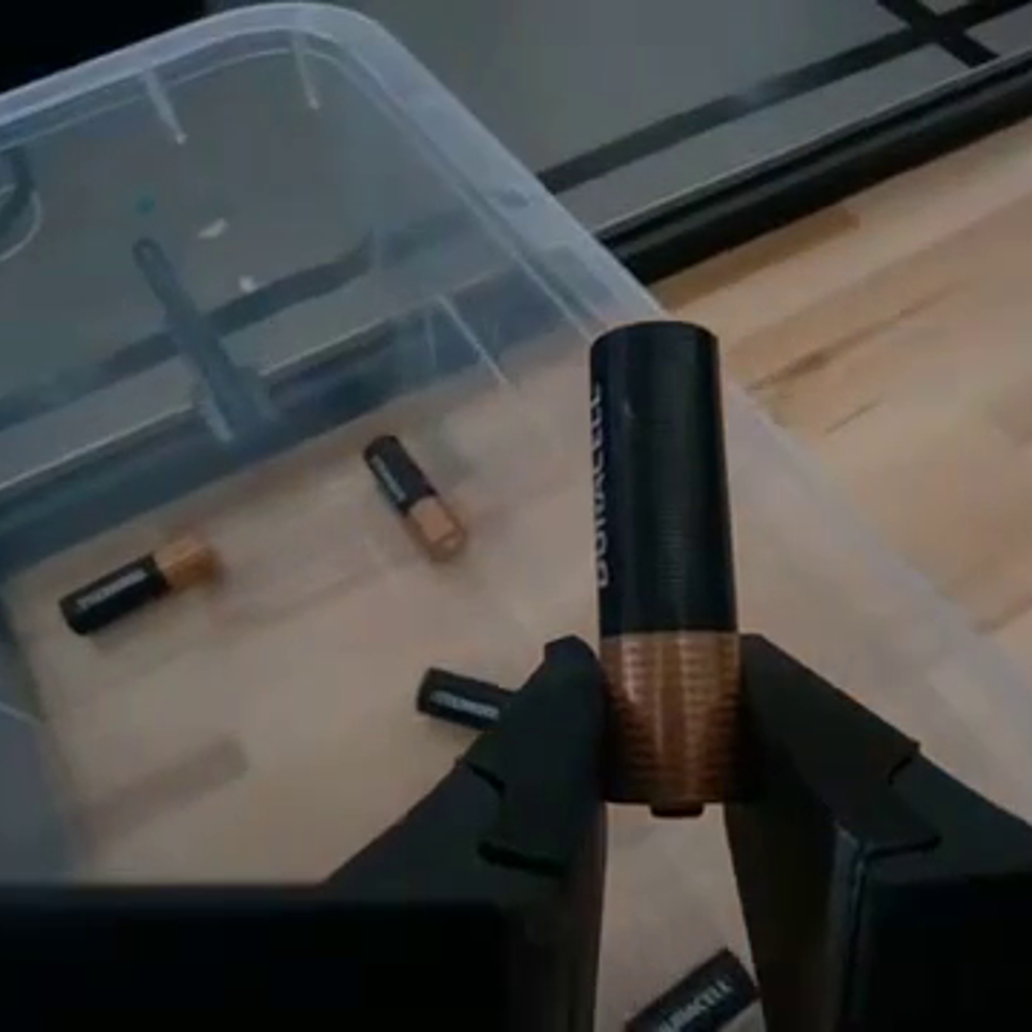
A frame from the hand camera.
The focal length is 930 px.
Prompt: Is it false that the black-and-copper battery near (408, 488) is closer to the camera than the small copper-and-black cylindrical battery near (655, 376)?
Response: Yes.

Prompt: Listing them left to right as the camera sees them, which should I name first, the small copper-and-black cylindrical battery near (655, 376) or the small dark battery near (460, 700)?
Response: The small dark battery.

Prompt: If you swept your eyes down from the top edge of the picture, which of the small dark battery near (460, 700) or the small copper-and-black cylindrical battery near (655, 376) would you come to first?
Response: The small copper-and-black cylindrical battery.

Prompt: Using a camera frame where z increases straight out from the lens, is the z value of the small copper-and-black cylindrical battery near (655, 376) smaller than that of the small dark battery near (460, 700)?
Response: Yes.

Prompt: Which direction, right or left, must x grow across the image so that the small copper-and-black cylindrical battery near (655, 376) gets a smaller x than the black-and-copper battery near (408, 488)?
Response: Left.

